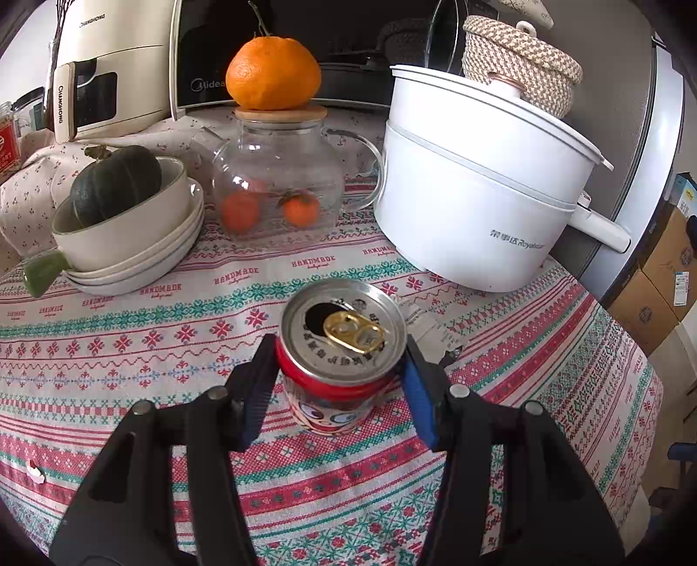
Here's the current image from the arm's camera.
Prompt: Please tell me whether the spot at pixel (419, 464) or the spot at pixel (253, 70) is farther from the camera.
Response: The spot at pixel (253, 70)

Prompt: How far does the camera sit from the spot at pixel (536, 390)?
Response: 16.2 cm

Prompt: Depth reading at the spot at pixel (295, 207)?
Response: 26.3 cm

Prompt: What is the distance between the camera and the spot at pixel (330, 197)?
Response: 26.9 cm

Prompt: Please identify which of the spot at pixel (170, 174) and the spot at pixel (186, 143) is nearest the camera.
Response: The spot at pixel (170, 174)

